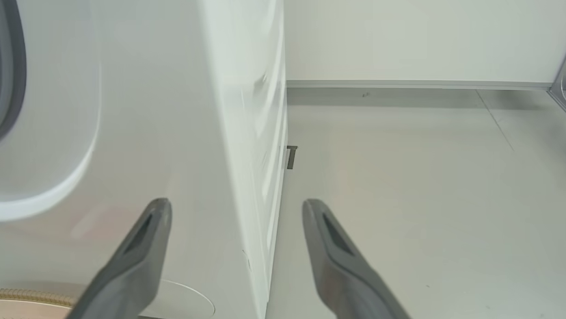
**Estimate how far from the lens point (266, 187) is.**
That's 16.8 in.

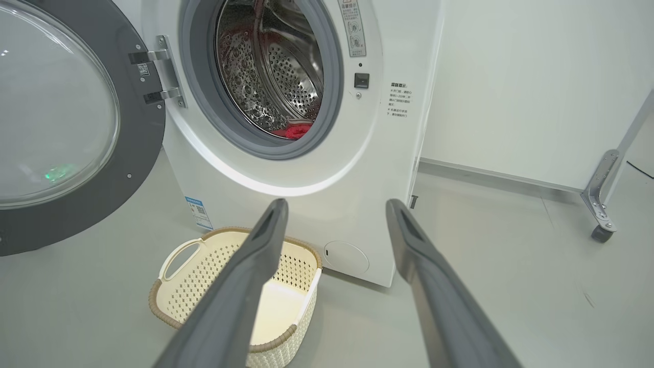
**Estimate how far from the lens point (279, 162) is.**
That's 20.0 in.

